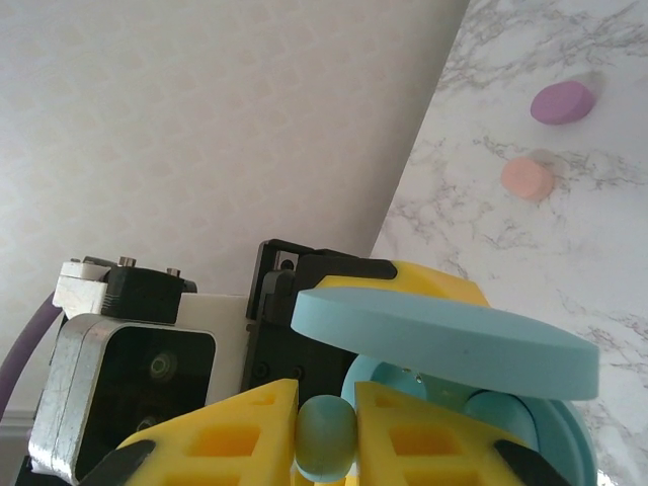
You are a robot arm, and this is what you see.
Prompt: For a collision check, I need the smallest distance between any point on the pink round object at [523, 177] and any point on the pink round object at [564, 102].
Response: 3.8 cm

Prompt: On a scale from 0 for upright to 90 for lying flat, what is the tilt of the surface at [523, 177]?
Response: 88 deg

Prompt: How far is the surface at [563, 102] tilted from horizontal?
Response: 2 deg

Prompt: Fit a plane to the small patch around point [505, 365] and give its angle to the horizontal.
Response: 56 deg

